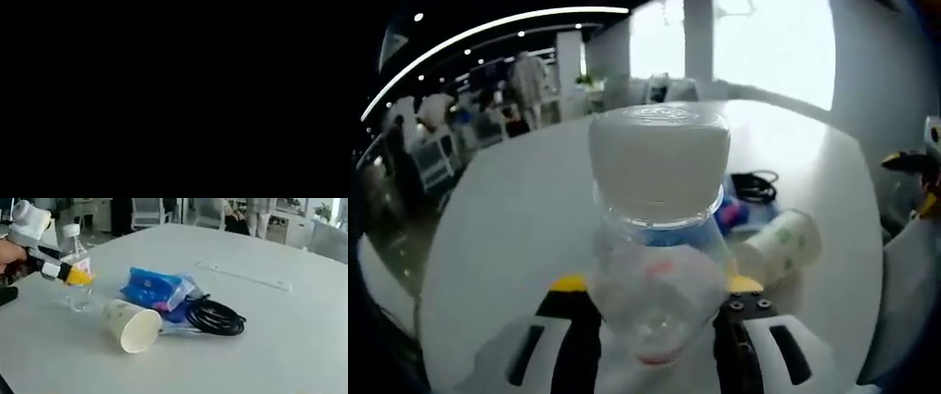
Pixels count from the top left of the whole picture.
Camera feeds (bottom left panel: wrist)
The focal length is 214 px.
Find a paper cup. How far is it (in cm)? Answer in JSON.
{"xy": [132, 325], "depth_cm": 30.5}
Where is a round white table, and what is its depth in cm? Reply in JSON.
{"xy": [305, 363], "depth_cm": 30.6}
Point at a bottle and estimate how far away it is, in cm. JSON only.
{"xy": [80, 299], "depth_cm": 45.7}
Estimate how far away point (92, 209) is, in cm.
481.6
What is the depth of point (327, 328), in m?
0.39
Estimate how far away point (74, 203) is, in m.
4.82
